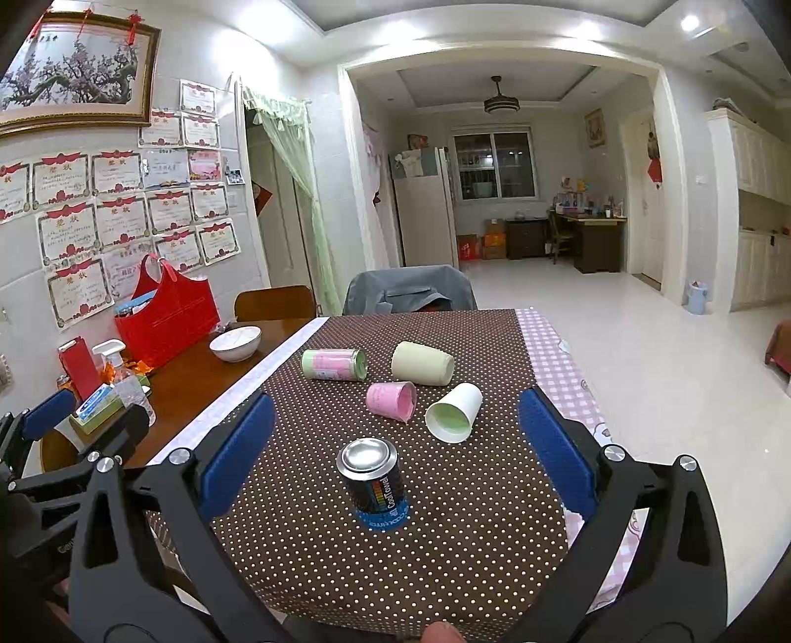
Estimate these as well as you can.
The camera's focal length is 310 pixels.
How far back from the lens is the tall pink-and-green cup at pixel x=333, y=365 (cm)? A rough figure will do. I'd say 61 cm.
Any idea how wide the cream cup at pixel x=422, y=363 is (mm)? That'd be about 75 mm.
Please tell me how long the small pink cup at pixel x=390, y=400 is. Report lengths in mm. My estimate is 88 mm.
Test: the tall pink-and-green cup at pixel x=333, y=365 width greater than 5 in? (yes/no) no
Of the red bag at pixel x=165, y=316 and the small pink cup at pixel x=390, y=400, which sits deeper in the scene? I'd go with the red bag.
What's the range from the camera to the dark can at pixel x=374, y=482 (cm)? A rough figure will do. 26 cm from the camera.
